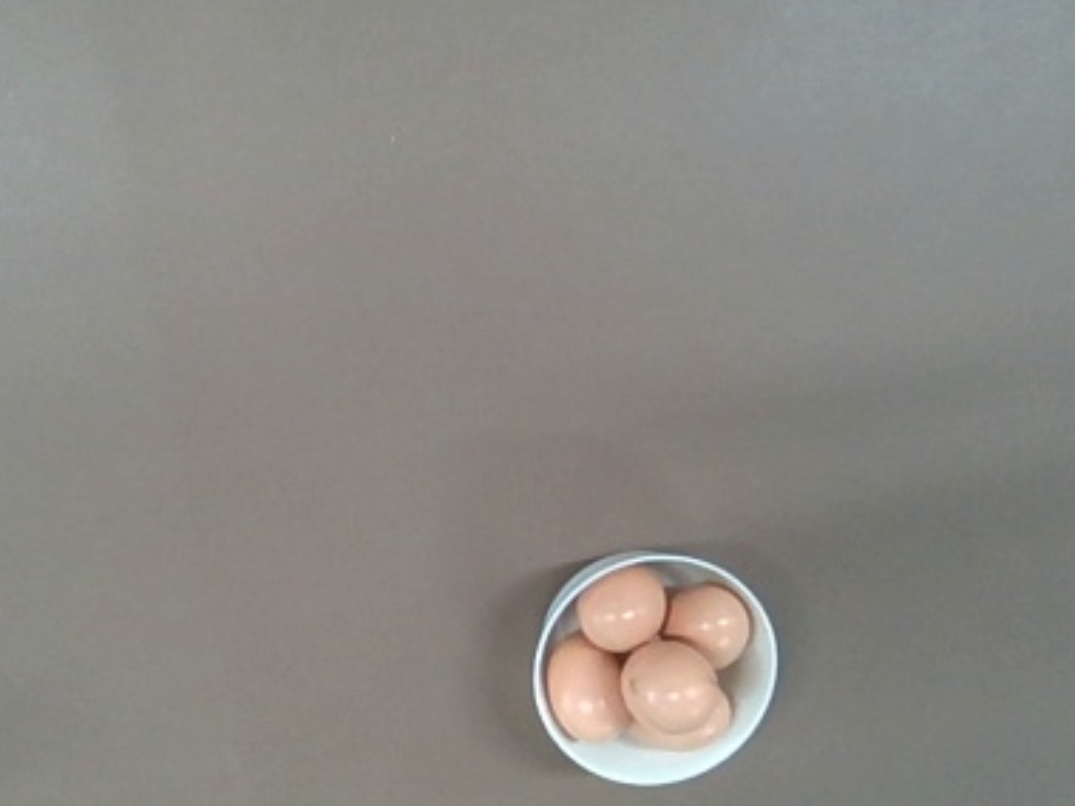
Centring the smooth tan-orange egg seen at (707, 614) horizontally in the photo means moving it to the left.
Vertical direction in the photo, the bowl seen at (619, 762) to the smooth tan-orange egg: up.
